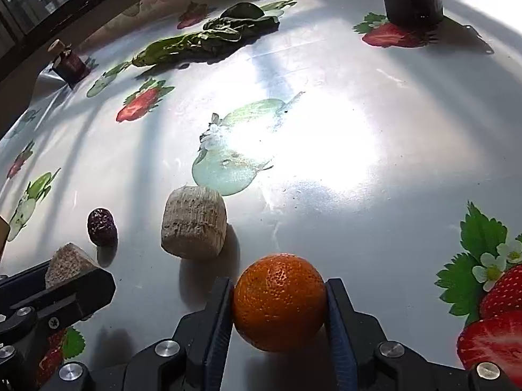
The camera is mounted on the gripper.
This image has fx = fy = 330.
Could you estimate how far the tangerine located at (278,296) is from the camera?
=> ~10.3cm
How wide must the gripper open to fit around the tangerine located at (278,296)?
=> ~3.2cm
